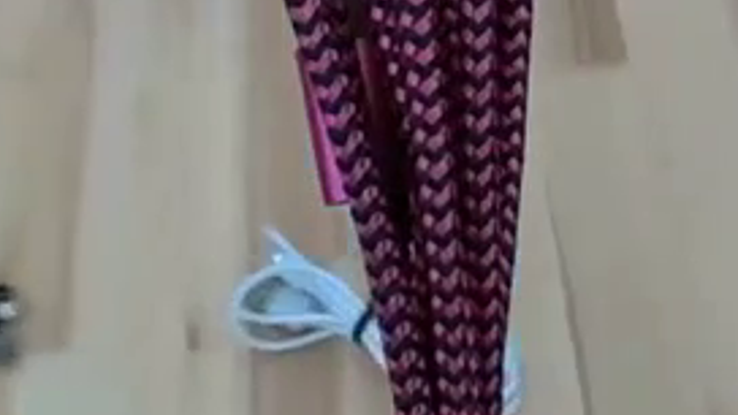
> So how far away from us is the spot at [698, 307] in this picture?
32.9 centimeters
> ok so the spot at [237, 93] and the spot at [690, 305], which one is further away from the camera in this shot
the spot at [237, 93]
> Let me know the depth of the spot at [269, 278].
34.4 centimeters
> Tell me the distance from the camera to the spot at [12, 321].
35.1 centimeters
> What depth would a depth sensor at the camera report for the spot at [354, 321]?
32.0 centimeters
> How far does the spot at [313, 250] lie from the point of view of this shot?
35.6 centimeters
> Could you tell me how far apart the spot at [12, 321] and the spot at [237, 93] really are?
13.8 centimeters
